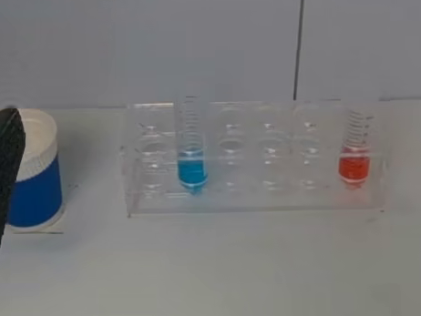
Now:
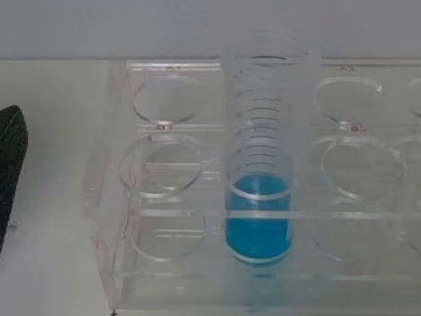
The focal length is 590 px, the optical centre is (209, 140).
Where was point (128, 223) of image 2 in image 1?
[134, 175]
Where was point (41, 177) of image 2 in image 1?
[86, 162]
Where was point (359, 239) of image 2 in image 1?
[243, 182]
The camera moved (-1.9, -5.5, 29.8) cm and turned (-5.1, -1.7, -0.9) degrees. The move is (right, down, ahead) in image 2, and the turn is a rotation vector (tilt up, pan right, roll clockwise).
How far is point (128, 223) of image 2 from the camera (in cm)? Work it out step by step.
In image 1: (134, 175)
Lens distortion: small
With the camera's turn undone = (134, 175) rotated by (5.1, 1.7, 0.9) degrees = (152, 121)
Parallax in y = 121 − 223 = -102 px
Pixels from centre = 121 − 140 = -19 px
Depth = (focal length × move down − pixels from centre × move ahead) / parallax = (590 × (-5.5) − (-19) × 29.8) / (-102) = (-3245 − (-566.2)) / (-102) = -2678.8 / (-102) = 26.3 cm
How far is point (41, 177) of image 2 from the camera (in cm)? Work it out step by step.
In image 1: (86, 162)
Lens distortion: small
With the camera's turn undone = (86, 162) rotated by (5.1, 1.7, 0.9) degrees = (104, 108)
Parallax in y = 108 − 177 = -69 px
Pixels from centre = 108 − 140 = -32 px
Depth = (focal length × move down − pixels from centre × move ahead) / parallax = (590 × (-5.5) − (-32) × 29.8) / (-69) = (-3245 − (-953.6)) / (-69) = -2291.4 / (-69) = 33.2 cm
